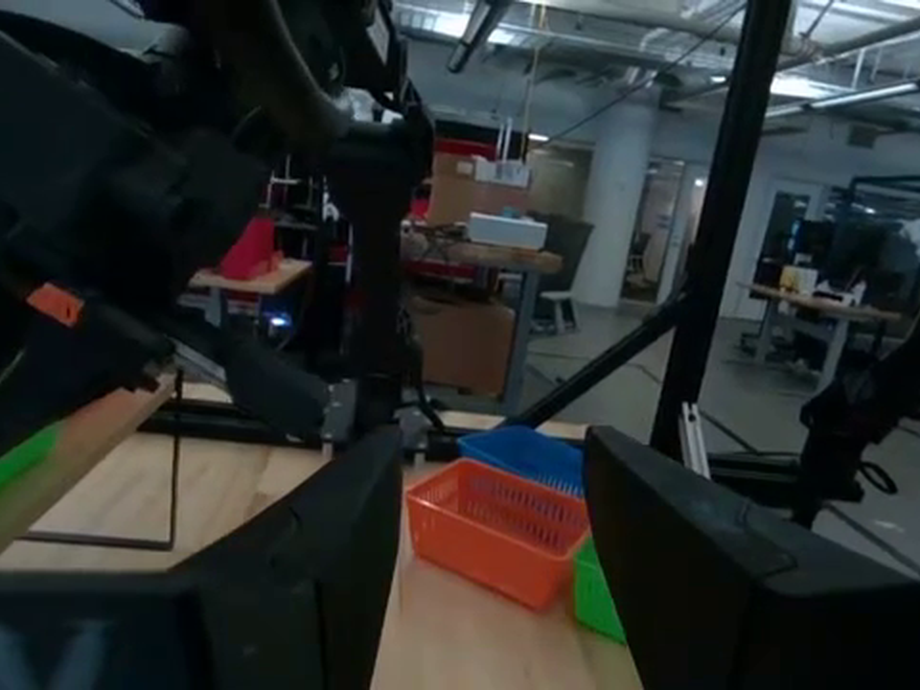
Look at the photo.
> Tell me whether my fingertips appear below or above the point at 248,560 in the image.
above
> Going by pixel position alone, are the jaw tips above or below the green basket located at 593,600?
above
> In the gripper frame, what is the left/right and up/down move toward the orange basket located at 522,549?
4.9 centimetres to the right; 25.9 centimetres down
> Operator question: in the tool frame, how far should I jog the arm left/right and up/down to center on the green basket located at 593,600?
10.3 centimetres to the right; 29.2 centimetres down
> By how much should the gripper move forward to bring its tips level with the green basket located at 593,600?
about 29.0 centimetres
